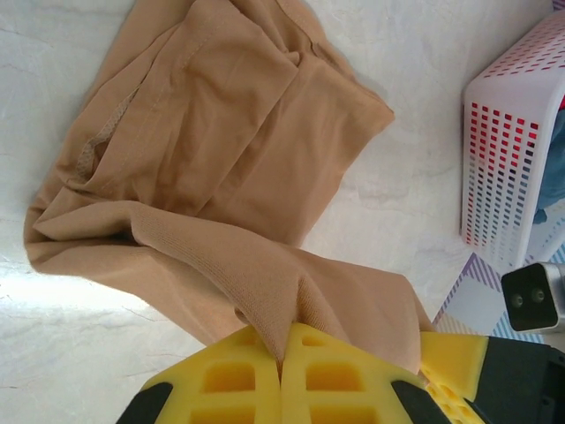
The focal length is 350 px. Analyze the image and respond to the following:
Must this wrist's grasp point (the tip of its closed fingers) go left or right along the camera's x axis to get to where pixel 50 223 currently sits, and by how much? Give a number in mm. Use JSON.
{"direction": "left", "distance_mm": 116}

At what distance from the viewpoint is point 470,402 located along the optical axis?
0.170 m

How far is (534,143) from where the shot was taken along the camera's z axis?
0.330 metres

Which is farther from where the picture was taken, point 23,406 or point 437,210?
point 437,210

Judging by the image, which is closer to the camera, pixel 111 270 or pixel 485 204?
pixel 111 270

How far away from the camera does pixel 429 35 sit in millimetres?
322

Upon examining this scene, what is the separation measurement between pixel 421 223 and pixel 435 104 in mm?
159

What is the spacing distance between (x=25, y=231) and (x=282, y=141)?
169 millimetres

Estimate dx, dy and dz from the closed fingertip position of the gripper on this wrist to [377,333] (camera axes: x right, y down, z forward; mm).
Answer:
(41, 14, 50)

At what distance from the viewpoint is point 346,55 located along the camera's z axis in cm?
27.0

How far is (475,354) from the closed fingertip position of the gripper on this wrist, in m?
0.138

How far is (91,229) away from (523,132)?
1.244 feet

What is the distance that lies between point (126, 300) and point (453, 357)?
0.676 ft

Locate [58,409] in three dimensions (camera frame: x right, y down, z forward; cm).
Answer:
(-15.3, 13.7, 24.0)

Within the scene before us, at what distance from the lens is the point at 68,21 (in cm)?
16.2

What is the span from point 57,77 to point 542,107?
1.201 feet

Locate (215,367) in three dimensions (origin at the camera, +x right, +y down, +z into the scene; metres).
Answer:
(-0.013, 0.031, 0.070)

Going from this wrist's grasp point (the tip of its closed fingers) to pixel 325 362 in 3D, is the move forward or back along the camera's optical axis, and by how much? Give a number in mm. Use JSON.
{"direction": "back", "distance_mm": 22}

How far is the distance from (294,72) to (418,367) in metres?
0.194

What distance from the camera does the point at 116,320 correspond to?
9.47 inches

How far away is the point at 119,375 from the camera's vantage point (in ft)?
0.855

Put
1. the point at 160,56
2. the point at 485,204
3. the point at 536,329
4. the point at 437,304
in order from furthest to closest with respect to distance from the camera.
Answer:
1. the point at 437,304
2. the point at 485,204
3. the point at 536,329
4. the point at 160,56

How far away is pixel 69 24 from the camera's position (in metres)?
0.162

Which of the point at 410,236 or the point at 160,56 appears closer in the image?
the point at 160,56

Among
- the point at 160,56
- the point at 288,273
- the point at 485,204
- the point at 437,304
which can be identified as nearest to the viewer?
the point at 288,273

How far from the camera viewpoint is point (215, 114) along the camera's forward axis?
0.215 m

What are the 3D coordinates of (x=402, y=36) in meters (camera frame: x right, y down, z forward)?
(0.109, -0.154, 0.300)
